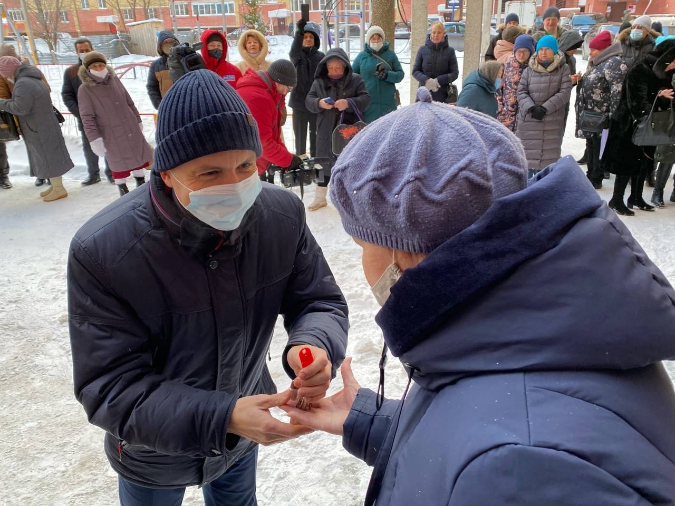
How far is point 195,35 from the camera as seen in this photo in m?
17.7

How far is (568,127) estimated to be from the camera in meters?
10.0

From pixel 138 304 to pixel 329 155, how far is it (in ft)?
15.9

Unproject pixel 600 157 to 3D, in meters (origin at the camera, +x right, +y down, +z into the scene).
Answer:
(3.18, -1.15, 6.15)

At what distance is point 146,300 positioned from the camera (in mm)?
1433

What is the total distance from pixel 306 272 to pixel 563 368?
117 centimetres

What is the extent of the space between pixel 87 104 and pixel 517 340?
6.46 m

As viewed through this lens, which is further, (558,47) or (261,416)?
(558,47)

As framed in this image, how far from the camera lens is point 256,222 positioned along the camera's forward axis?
1635 millimetres

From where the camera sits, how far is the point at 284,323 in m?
1.86

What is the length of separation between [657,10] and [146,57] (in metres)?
32.4

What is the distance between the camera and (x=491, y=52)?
8.08 meters

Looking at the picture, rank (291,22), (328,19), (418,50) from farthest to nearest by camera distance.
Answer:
(291,22) → (328,19) → (418,50)

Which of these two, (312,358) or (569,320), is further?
(312,358)

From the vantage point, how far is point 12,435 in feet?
9.98

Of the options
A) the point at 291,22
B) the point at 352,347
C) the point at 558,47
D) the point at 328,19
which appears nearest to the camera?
the point at 352,347

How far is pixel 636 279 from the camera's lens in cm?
74

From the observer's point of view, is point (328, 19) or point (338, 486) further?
point (328, 19)

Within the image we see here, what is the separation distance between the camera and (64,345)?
389cm

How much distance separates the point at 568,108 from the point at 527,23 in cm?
1799

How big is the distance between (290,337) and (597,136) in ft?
19.1

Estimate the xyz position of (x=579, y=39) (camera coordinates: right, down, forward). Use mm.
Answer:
(3275, -2890, 6863)

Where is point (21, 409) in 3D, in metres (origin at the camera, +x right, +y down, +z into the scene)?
(-2.02, 1.00, 3.25)
